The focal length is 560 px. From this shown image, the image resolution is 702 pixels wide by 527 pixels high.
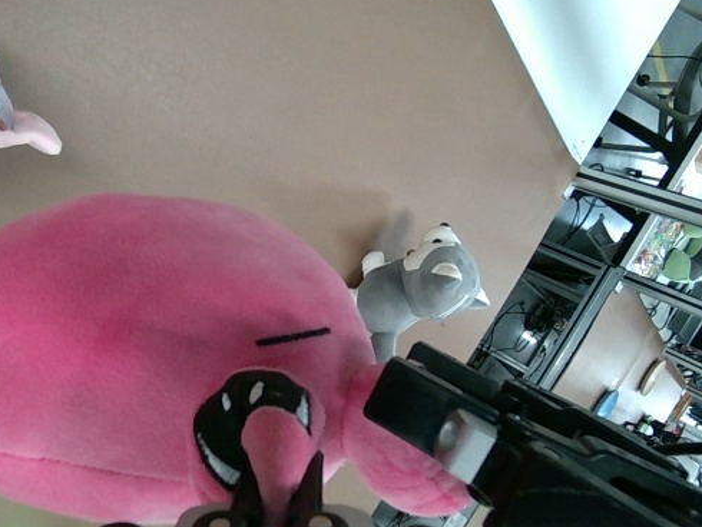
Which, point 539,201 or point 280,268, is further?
point 539,201

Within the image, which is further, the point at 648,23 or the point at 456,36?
the point at 648,23

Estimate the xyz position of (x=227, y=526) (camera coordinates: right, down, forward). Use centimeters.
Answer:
(-2.6, 5.6, 11.3)

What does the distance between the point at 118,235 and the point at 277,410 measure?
0.354 feet

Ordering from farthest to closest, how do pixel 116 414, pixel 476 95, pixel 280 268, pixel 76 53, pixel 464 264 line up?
1. pixel 476 95
2. pixel 464 264
3. pixel 76 53
4. pixel 280 268
5. pixel 116 414

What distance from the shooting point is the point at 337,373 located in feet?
0.706

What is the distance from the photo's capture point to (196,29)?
0.522m

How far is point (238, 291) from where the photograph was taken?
20.7cm

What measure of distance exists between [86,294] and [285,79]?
464 mm

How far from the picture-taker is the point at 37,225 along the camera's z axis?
21.3 cm

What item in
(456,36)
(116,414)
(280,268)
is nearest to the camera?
(116,414)

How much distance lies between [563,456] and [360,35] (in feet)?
1.898

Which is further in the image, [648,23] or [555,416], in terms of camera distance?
[648,23]

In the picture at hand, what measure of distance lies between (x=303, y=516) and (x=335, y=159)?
0.615m

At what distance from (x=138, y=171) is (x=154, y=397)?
1.305 feet

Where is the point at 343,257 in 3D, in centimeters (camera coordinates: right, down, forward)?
(-1.2, -0.8, 78.7)

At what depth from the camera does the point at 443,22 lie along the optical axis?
0.744 metres

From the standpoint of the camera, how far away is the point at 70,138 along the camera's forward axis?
0.478 m

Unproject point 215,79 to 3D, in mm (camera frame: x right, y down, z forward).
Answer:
(-135, -183, 554)

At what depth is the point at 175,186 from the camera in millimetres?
567

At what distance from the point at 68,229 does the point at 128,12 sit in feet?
1.122

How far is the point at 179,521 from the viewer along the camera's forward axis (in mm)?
124

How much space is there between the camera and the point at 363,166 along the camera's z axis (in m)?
0.744
